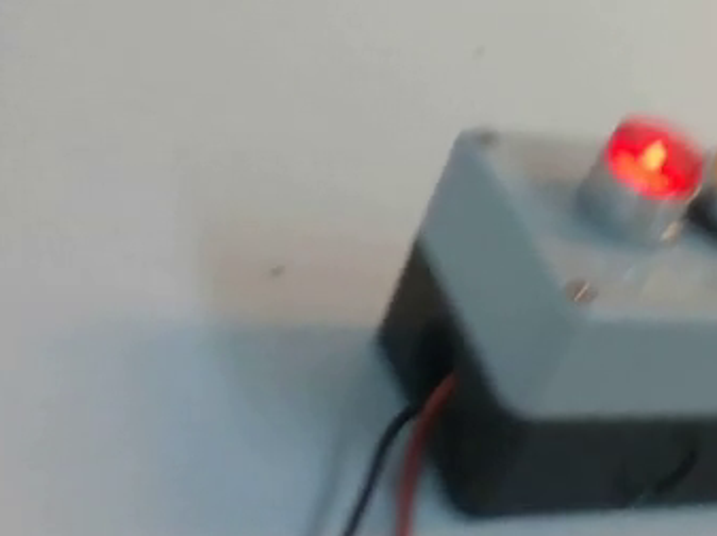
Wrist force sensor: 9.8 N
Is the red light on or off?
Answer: The red light is on.
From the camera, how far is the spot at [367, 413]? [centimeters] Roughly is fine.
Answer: about 34 centimeters
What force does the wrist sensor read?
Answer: The wrist sensor reads 9.8 N.
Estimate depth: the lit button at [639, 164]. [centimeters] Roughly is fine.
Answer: about 30 centimeters
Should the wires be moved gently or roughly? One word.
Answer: Gently
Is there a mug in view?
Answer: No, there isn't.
